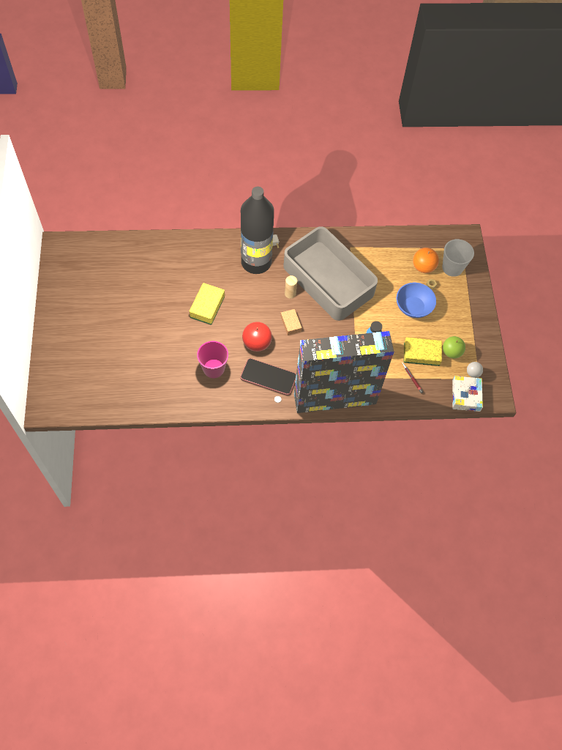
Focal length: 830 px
Q1. What's the camera depth reading for the bottle @ (257,232)? (in cm)
A1. 217 cm.

Q2. What's the camera depth reading for the box @ (290,321)? (in cm)
A2. 225 cm.

Q3. What's the camera depth reading for the phone @ (268,376)? (in cm)
A3. 219 cm.

